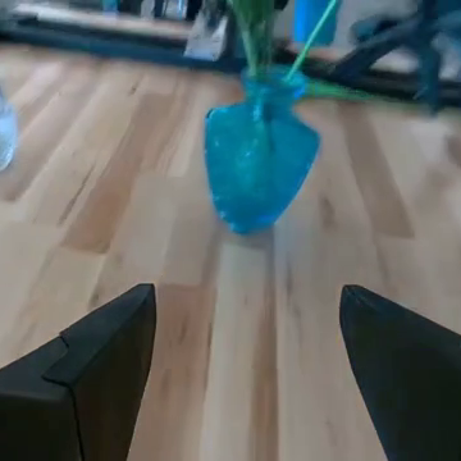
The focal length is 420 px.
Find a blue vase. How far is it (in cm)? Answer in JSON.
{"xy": [261, 145], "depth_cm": 29.8}
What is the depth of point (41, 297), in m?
0.285
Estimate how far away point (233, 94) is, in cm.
55.8
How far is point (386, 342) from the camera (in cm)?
8.3
